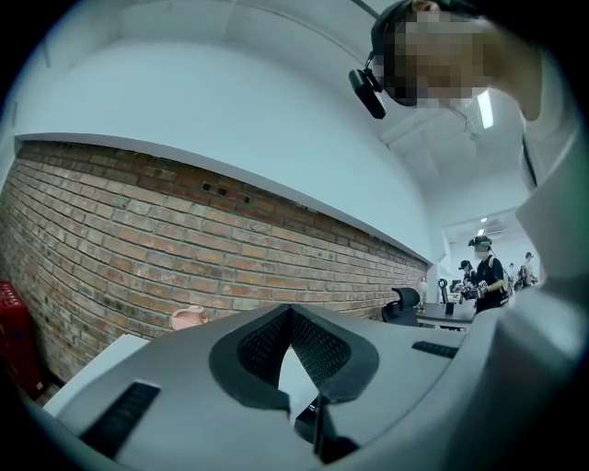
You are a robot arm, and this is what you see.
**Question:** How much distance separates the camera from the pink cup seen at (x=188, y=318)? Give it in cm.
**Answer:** 28.7

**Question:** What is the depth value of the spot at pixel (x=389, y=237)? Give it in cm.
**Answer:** 103.7

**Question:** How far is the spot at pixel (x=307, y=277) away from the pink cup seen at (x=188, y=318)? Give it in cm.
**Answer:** 56.6

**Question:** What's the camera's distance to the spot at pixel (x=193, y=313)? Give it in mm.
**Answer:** 299

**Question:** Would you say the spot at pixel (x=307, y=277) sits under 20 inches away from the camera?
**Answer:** No

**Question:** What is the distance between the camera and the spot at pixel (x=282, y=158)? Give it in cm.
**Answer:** 62.0

